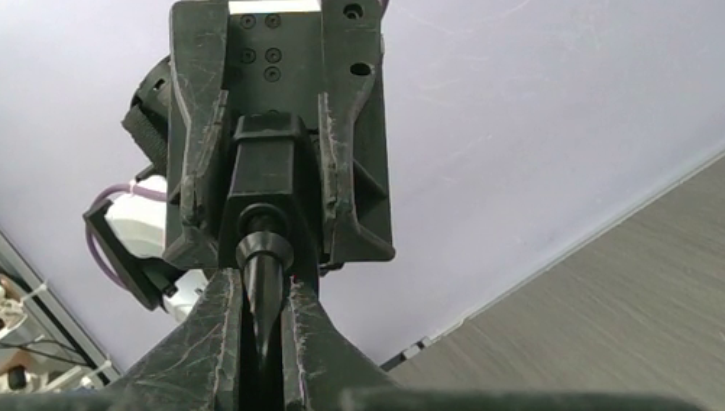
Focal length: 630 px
Give the depth of point [565, 324] relative to the camera. Answer in m. A rough figure will do.
Answer:
around 0.74 m
Find the depth of point [484, 193]. Answer in m. A rough figure will do.
Answer:
around 0.88 m
Tell me the distance from the viewpoint to point [609, 358]. Answer in m. A rough figure will do.
Answer:
around 0.67 m
Range to point [198, 356]? Answer in m. A rough figure will do.
Answer:
around 0.09 m
Report the depth value at point [326, 217]. Answer in m. A rough figure will do.
Answer:
around 0.17 m
Range to point [259, 157]? Answer in m. A rough figure will do.
Answer:
around 0.17 m
Point [22, 94]: less than 0.5 m from camera?
Answer:
no
How far does point [22, 94] sit from point [565, 324]? Answer in m. A rough figure will do.
Answer:
around 0.67 m
